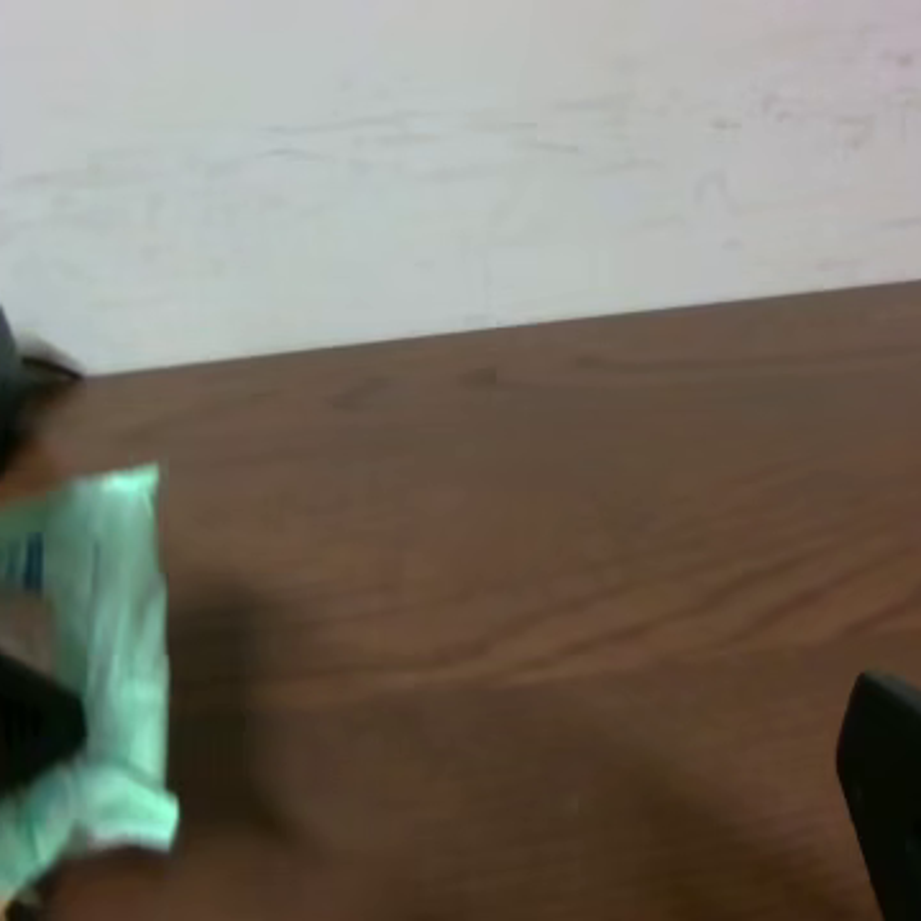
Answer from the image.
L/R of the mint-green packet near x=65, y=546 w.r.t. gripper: left
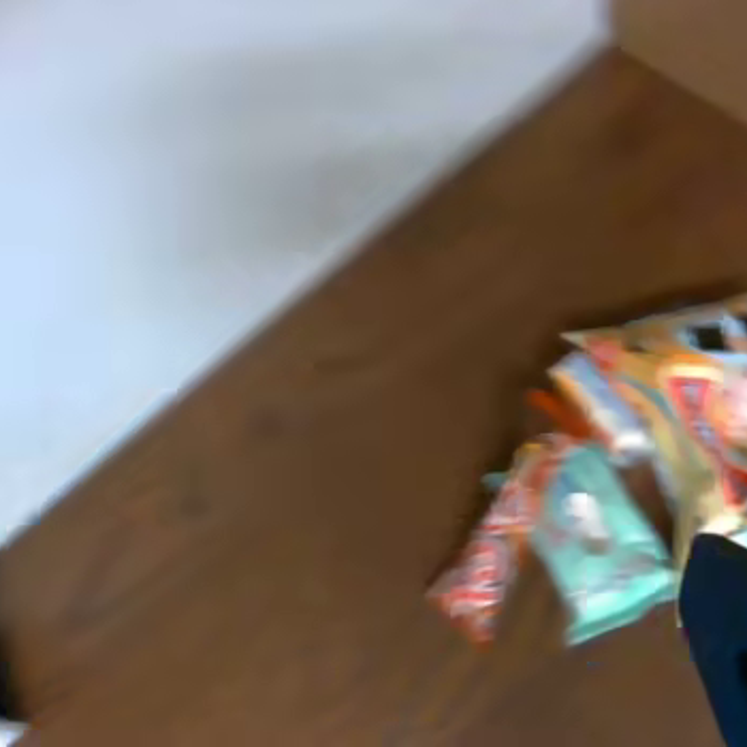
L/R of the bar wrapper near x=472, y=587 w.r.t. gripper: right
